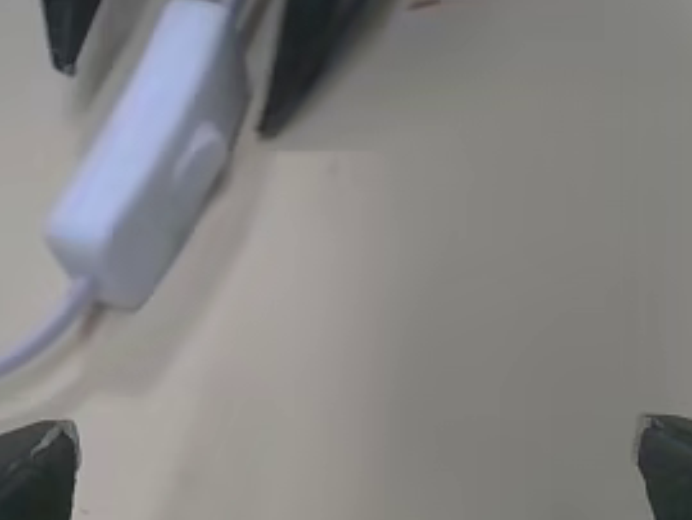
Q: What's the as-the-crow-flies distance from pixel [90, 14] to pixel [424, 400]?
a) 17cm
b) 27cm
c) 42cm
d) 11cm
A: d)
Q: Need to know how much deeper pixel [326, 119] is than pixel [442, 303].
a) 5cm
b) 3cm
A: b)
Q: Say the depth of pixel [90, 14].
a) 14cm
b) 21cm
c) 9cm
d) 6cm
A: b)
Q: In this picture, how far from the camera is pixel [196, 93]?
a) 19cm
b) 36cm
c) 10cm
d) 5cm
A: a)
